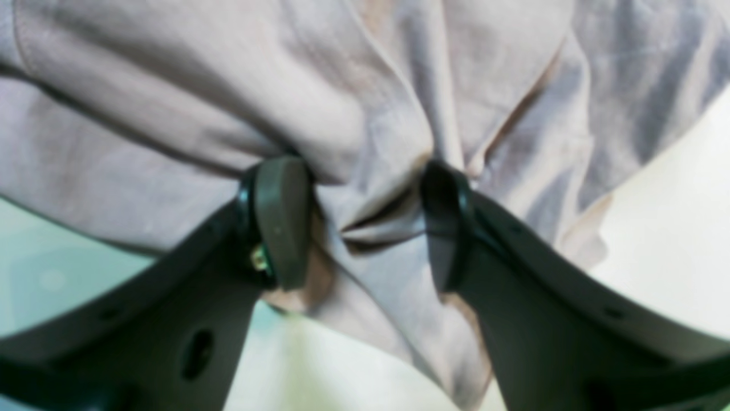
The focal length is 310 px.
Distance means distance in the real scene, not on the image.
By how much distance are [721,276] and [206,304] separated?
0.658 feet

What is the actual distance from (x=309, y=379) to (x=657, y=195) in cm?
15.1

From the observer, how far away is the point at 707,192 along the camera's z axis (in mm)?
122

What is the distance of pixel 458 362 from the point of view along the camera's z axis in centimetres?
10.8

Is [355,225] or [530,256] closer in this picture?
[530,256]

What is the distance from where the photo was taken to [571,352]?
5.7 centimetres

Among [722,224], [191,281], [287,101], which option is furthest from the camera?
[722,224]

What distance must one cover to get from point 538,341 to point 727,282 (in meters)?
0.142

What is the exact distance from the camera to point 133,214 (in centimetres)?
9.3

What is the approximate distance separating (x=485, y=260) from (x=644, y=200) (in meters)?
0.090

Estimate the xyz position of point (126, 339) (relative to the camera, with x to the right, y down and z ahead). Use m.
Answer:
(-0.039, 0.022, 0.050)

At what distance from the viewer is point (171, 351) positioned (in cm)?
6.0

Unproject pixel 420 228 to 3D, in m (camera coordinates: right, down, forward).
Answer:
(0.018, 0.007, 0.103)

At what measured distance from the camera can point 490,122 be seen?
0.108m

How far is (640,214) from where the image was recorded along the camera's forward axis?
0.395 feet

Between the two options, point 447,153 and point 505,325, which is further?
point 447,153

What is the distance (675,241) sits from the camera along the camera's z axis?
12.5cm
